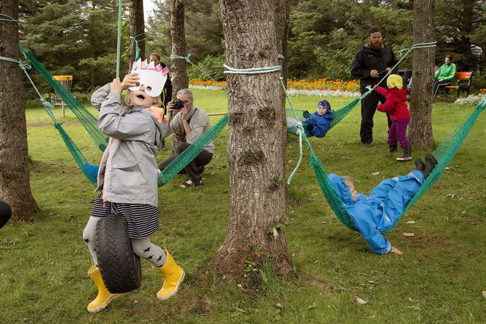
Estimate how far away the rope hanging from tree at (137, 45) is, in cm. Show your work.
Edge pixels: (136, 34), (141, 58)
Real span ≈ 31.8 cm
Span in pixels = √((141 - 136)² + (58 - 34)²) = 25 px
Focal length ≈ 460 px
Distance = focal length × real span / span in pixels = 460 × 31.8 / 25 = 585.1 cm
